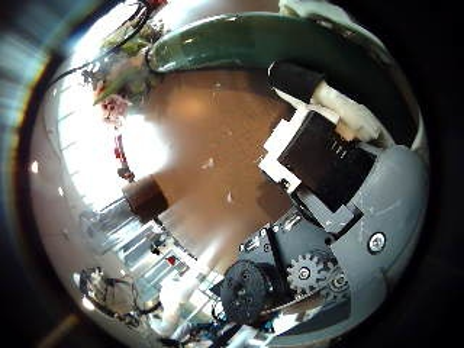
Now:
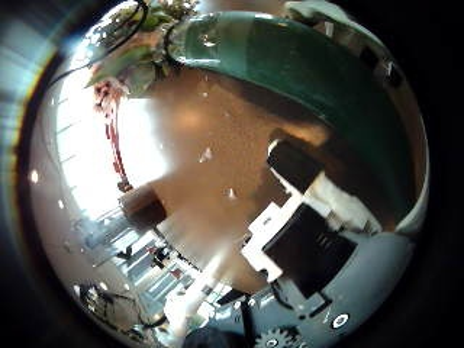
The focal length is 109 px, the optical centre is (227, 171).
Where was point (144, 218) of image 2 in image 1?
[146, 207]
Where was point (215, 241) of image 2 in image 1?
[211, 230]
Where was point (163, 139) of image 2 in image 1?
[164, 135]
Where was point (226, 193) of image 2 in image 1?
[222, 190]
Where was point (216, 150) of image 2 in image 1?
[216, 154]
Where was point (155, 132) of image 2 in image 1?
[159, 129]
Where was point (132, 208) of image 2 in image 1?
[135, 197]
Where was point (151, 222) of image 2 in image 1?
[153, 211]
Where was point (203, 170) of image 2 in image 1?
[203, 169]
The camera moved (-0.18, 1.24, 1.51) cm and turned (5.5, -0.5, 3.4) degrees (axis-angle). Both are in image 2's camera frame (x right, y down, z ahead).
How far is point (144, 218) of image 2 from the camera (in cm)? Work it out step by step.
Same point in image 1: (146, 207)
Lens distortion: too large to triangulate
Depth by eye ≈ 20.0 cm
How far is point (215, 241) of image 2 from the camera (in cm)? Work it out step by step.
Same point in image 1: (211, 230)
Lens distortion: too large to triangulate
Depth by eye ≈ 16.1 cm
